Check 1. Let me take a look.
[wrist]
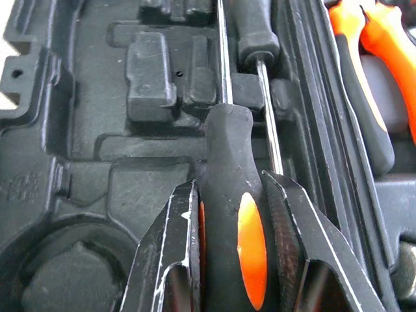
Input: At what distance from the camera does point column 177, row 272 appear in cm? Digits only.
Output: 5.9
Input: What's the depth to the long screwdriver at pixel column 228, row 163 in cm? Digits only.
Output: 8.6
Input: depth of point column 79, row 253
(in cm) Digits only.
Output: 9.3
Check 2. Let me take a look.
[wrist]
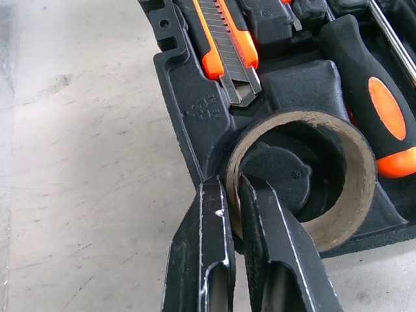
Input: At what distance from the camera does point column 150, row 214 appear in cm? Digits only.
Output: 12.5
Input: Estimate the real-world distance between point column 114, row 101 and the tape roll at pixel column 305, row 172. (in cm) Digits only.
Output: 10.7
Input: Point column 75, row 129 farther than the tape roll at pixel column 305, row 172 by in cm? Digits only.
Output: 3.2
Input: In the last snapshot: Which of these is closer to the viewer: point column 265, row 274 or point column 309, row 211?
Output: point column 265, row 274
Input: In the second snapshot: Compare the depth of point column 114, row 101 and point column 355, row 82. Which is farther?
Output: point column 114, row 101
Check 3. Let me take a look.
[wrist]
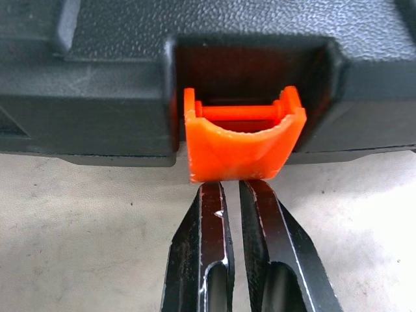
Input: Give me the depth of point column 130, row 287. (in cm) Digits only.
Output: 9.9
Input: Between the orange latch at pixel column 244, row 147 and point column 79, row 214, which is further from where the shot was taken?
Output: point column 79, row 214
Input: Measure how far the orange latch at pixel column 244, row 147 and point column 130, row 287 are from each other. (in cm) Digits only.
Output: 7.5
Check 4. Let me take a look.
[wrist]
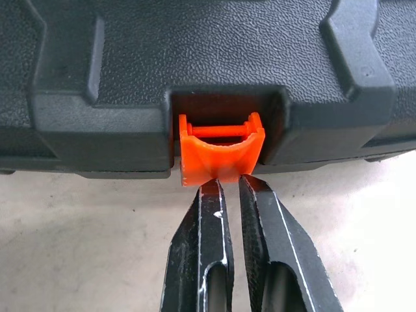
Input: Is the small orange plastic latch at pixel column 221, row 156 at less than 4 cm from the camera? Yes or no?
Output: No
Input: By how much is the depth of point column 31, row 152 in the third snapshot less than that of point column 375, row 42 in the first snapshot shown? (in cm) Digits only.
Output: 6.0
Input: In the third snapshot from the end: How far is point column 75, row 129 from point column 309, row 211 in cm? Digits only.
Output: 12.6
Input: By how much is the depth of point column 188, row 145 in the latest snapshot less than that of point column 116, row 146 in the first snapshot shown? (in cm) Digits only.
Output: 3.9
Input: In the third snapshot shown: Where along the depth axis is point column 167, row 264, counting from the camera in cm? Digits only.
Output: 6.2
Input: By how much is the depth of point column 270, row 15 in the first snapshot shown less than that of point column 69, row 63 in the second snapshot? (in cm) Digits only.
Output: 2.2
